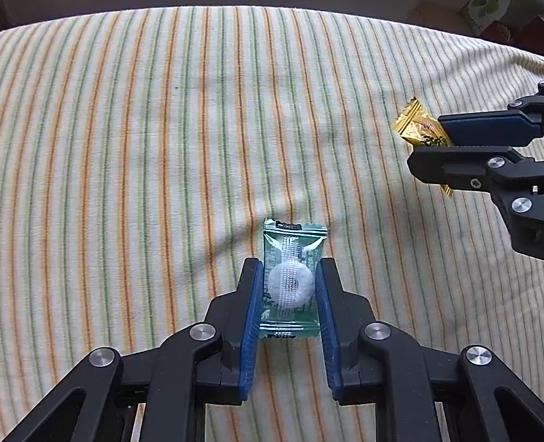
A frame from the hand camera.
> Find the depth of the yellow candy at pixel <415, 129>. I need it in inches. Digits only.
5.8
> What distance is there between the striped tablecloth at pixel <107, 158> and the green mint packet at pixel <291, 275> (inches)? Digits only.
4.0
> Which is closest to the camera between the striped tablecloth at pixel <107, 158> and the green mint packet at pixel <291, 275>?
green mint packet
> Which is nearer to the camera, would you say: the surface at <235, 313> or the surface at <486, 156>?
surface at <235, 313>
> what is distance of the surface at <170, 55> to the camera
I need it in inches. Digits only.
6.5
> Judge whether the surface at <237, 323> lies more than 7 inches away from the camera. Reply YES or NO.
NO
